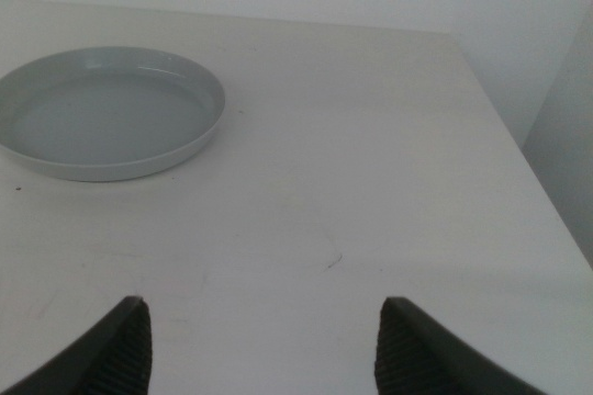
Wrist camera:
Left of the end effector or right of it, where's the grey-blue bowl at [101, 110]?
left
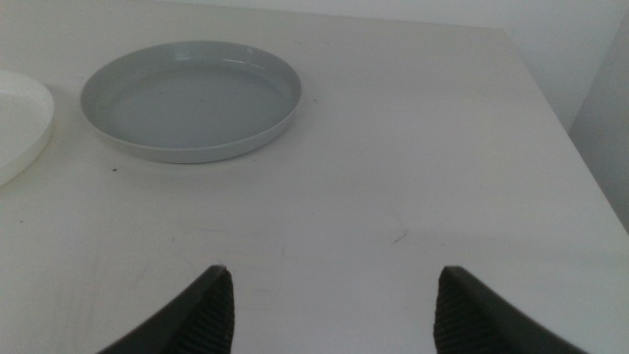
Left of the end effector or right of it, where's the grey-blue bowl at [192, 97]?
left
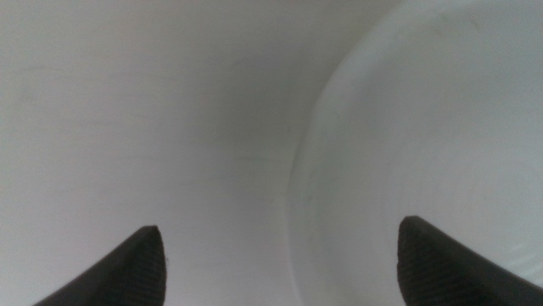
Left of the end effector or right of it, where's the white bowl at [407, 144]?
right
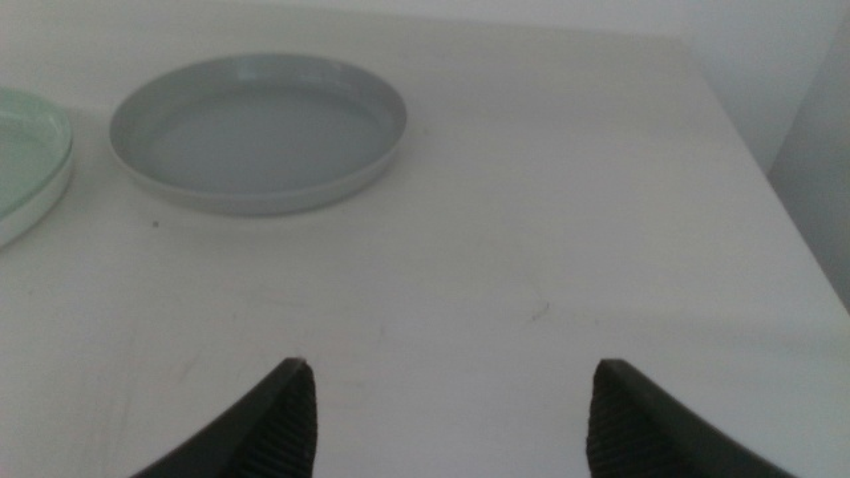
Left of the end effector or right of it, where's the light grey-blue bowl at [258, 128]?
left
